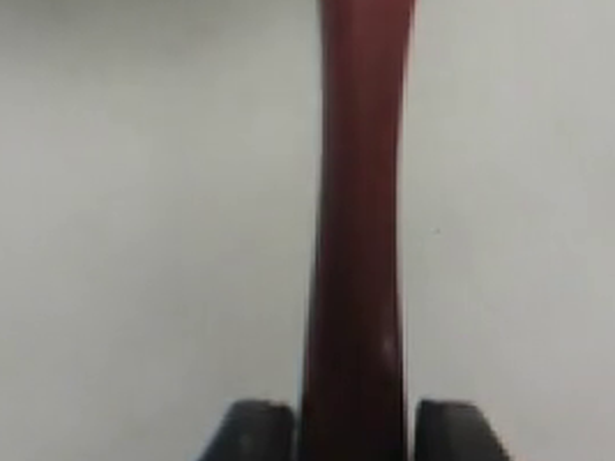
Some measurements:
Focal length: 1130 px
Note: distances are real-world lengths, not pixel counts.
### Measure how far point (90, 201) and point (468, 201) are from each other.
Approx. 12.1 centimeters

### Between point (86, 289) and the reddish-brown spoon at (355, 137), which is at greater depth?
Point (86, 289)

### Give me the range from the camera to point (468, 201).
Approx. 31.5 centimeters

